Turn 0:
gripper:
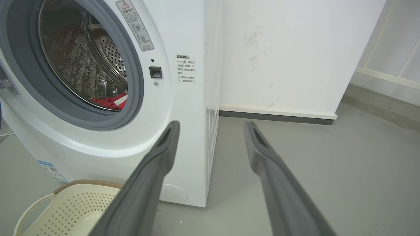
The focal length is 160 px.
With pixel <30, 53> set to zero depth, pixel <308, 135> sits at 0.493m.
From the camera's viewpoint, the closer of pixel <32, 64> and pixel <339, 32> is pixel <32, 64>.
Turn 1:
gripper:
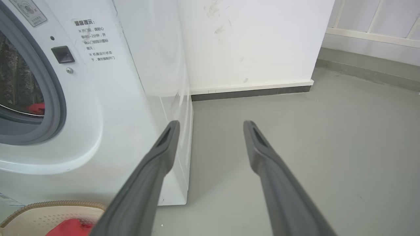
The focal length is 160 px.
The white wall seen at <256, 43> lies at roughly 0.755m from the camera.
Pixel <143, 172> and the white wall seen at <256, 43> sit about 0.814m from each other.
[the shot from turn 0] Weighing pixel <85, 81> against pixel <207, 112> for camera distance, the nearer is pixel <207, 112>.
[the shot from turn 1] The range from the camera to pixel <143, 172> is 0.072m.
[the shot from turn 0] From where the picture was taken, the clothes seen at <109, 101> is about 0.562m away.
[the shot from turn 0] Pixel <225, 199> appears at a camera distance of 0.591m.
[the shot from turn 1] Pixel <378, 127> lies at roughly 0.672m from the camera.
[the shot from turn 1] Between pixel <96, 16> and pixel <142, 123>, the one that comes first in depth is pixel <96, 16>.
